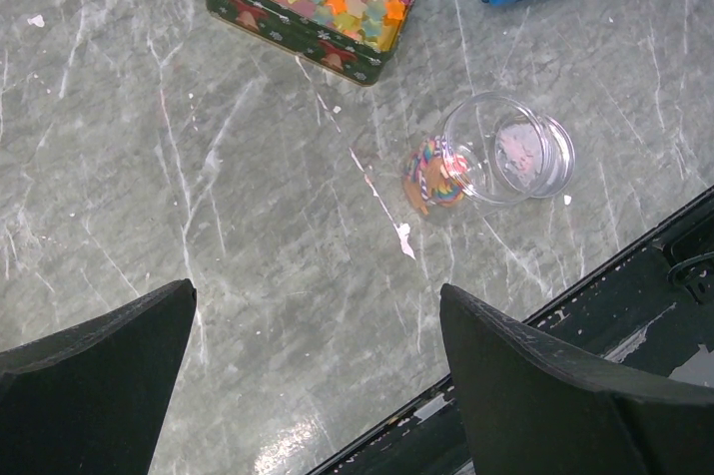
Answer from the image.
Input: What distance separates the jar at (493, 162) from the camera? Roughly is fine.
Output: 42 centimetres
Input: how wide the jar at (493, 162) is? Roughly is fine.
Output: 11 centimetres
